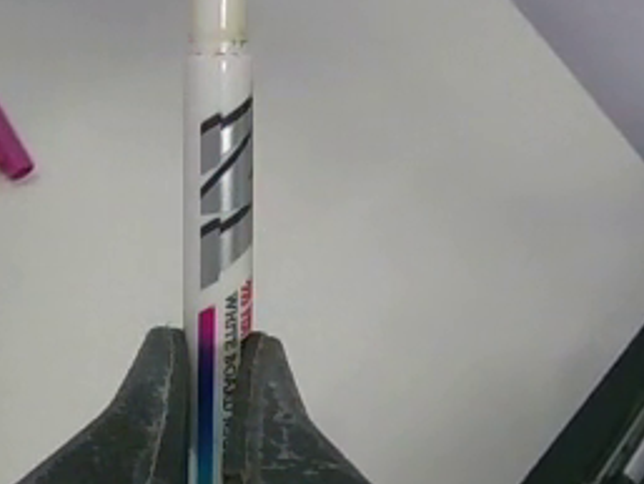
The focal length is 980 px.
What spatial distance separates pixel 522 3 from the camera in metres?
0.697

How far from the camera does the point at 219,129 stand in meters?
0.137

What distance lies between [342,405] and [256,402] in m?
0.282

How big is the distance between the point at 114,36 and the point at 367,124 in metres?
0.141

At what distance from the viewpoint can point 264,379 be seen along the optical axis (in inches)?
5.00

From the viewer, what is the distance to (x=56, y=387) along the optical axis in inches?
12.73

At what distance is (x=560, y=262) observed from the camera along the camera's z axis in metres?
0.542

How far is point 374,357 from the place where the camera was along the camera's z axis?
419mm

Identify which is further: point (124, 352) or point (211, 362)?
point (124, 352)

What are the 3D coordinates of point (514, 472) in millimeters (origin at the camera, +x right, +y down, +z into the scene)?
(84, 101, 435)

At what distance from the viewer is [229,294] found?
142 mm

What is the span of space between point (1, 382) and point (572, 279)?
332 mm

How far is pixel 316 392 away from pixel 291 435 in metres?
0.286

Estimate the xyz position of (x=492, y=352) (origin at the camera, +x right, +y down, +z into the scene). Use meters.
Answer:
(0.080, 0.052, 0.469)

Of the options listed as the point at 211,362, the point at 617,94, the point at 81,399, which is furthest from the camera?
the point at 617,94

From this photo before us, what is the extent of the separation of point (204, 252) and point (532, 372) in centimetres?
36.4

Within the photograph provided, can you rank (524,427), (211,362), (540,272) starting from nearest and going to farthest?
(211,362) < (524,427) < (540,272)

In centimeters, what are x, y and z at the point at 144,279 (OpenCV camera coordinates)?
(-6.7, 1.4, 36.8)

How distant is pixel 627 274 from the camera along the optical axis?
0.577 m

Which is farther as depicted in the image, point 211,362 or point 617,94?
point 617,94

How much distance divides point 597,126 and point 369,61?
0.194 m

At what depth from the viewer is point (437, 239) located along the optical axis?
48.7 centimetres

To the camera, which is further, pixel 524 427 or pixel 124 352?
pixel 524 427
